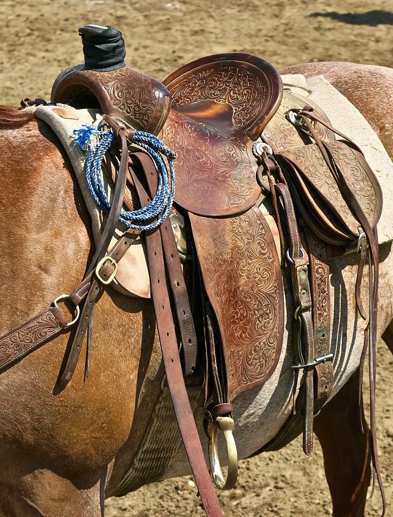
What distance is the buckle at (76, 309) from the camera at?
=> Looks like 1.9 metres.
how far apart the blue and white rope at (96, 178) and the dark leather strap at (300, 309)
=> It comes to 0.6 metres.
depth of point (42, 153)
=> That's 2.0 metres.
Please determine how far apart the buckle at (76, 309) and point (42, 153) are.
=> I get 0.3 metres.
how far away is the blue and white rope at (96, 178) from the camera in this shot
=> The camera is 1.9 metres from the blue and white rope at (96, 178).
How far is point (149, 436) from where the picture was taken?
=> Looks like 2.1 metres.
Checking: how far is the dark leather strap at (300, 309) from my camera right now?
=> Estimated at 2.2 metres.
Point (233, 365) — depth?
=> Close to 2.1 metres.
